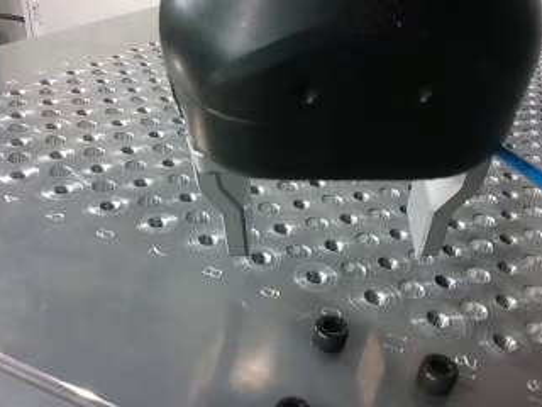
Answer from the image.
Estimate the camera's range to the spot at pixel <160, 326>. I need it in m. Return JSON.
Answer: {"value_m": 0.143}
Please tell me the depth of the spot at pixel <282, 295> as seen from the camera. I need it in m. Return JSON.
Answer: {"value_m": 0.158}
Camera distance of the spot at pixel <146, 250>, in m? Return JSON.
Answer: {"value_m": 0.171}
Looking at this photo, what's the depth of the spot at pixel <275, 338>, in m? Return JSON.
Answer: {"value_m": 0.143}
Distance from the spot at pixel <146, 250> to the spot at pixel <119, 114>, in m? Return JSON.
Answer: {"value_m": 0.110}
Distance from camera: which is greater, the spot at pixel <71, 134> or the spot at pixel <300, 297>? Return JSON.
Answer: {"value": "spot at pixel <71, 134>"}
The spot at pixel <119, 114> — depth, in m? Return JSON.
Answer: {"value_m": 0.258}
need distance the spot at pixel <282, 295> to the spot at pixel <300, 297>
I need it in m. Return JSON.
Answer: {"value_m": 0.006}
